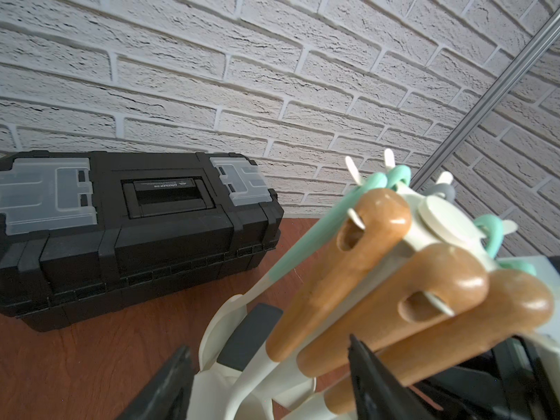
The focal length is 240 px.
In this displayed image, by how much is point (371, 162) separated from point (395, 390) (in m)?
0.73

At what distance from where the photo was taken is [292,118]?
539 mm

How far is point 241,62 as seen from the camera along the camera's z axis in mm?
427

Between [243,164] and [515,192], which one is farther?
[515,192]

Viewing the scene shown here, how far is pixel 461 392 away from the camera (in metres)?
0.17

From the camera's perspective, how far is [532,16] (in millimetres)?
561

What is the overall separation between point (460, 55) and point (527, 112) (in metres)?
0.24

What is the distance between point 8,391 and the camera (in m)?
0.29

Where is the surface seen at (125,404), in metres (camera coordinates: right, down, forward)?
(-0.218, 0.256, 0.318)

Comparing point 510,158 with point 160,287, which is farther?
point 510,158

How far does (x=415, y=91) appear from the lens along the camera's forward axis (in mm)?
601

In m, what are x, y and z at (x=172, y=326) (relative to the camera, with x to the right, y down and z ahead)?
(-0.189, 0.192, 0.402)

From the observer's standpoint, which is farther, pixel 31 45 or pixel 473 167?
pixel 473 167

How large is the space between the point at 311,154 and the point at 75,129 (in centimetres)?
49.7

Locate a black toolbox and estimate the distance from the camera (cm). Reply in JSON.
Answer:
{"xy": [132, 233], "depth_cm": 30.6}

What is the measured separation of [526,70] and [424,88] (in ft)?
0.89

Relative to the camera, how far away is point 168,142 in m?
0.48

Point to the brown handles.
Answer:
(335,291)

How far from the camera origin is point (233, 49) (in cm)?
40.9
